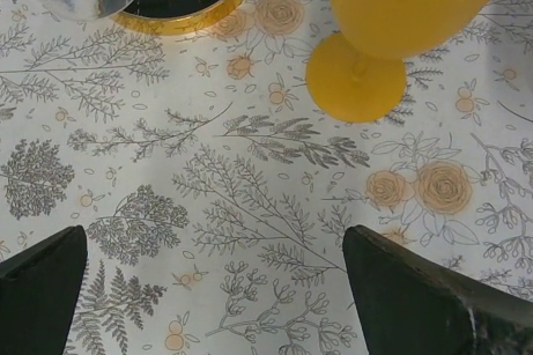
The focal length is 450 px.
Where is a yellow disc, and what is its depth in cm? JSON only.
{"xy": [354, 87], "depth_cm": 34.0}
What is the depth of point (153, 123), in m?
0.35
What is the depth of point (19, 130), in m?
0.36
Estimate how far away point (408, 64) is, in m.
0.34
